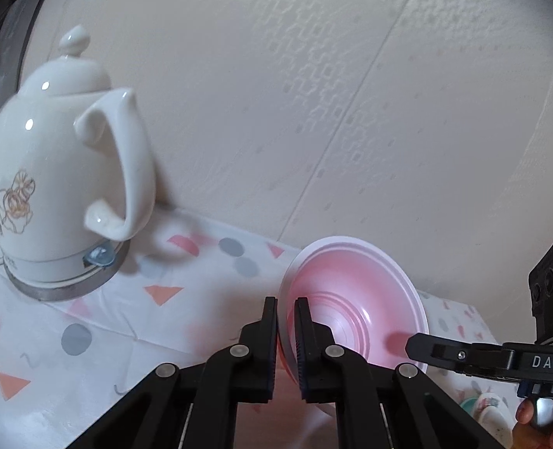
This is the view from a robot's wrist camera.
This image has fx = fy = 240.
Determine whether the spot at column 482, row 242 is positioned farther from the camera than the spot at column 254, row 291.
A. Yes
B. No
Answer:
A.
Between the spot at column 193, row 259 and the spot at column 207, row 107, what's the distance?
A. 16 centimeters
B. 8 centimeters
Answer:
A.
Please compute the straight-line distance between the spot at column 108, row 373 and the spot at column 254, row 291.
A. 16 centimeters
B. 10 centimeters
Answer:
A.
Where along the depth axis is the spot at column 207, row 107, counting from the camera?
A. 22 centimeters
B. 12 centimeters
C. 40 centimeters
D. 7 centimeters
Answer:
A.
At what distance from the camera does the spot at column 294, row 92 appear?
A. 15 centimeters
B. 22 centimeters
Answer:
B.
